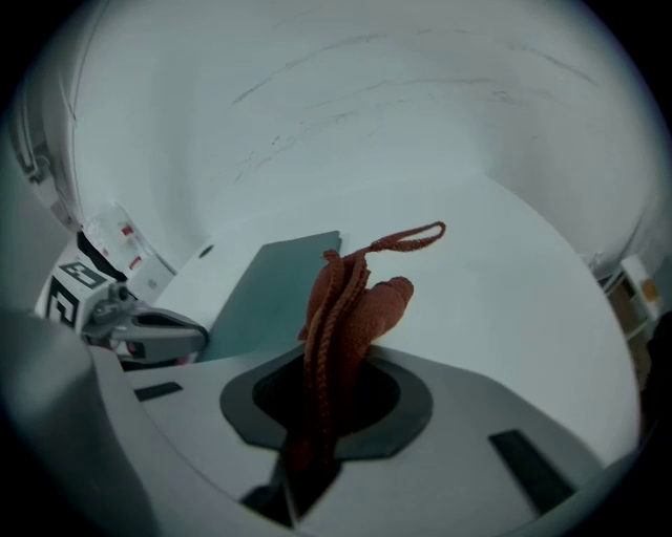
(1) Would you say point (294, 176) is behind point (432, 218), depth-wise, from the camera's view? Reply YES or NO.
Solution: YES
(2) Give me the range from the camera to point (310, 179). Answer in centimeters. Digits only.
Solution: 35
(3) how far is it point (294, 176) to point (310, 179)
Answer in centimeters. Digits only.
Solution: 4
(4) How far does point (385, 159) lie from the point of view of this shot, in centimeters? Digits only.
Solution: 29
